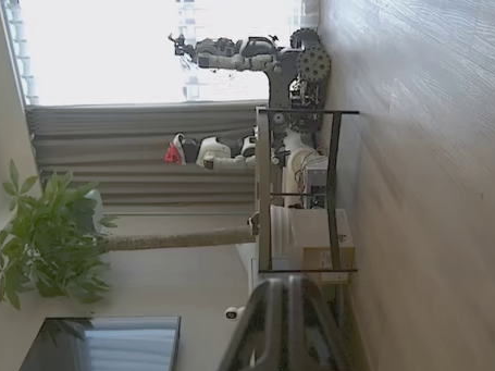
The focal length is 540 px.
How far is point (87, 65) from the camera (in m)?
4.02
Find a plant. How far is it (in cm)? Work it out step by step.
Position in the image: (49, 243)
Endpoints: (47, 296), (57, 173)
Size in the image = √((57 - 47)² + (296 - 173)²) = 123 px
Real size ≈ 87.5 cm
Depth = focal length · real size / size in the image = 540 · 87.5 / 123 = 384.1 cm
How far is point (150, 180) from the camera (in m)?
4.20
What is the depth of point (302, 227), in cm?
253.8
